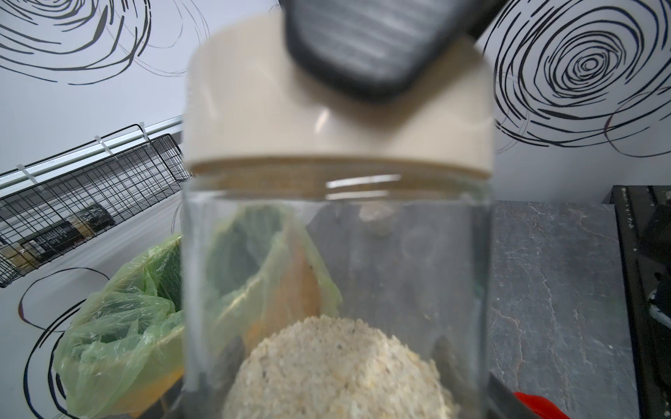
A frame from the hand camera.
camera depth of the point at [568, 284] = 36.2 cm
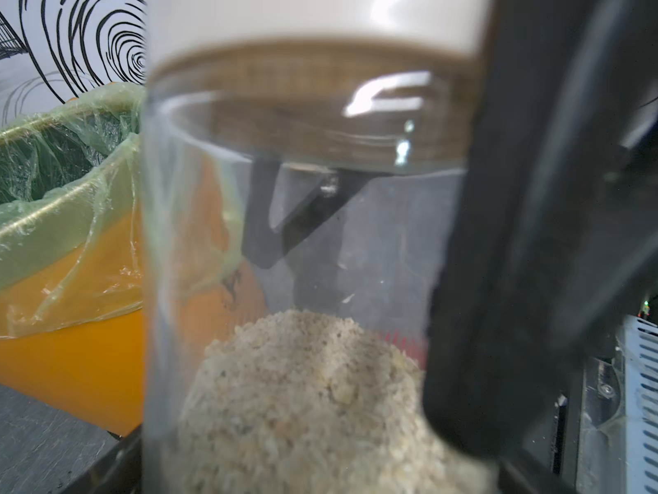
camera depth of the point at [86, 319] = 16.5 cm
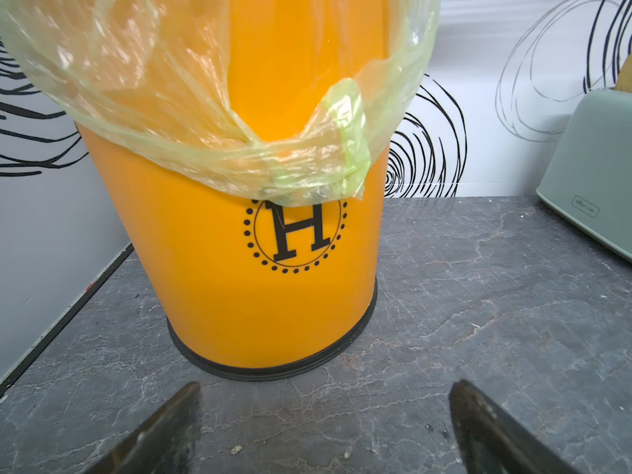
camera depth of the point at [239, 134] = 11.4 cm
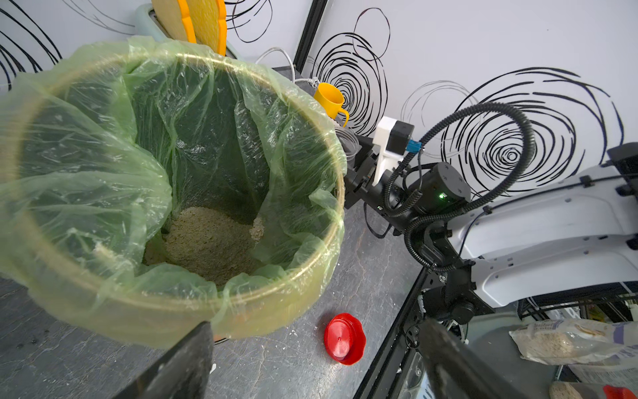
camera depth of the point at [448, 303] = 43.9 cm
